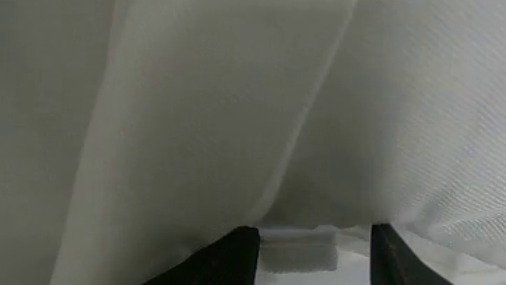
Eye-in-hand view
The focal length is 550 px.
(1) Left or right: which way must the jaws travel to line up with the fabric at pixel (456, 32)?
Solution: right
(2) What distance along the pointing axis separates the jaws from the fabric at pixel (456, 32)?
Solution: 3.2 cm
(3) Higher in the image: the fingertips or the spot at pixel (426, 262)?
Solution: the fingertips
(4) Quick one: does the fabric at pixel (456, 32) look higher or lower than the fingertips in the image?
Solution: higher
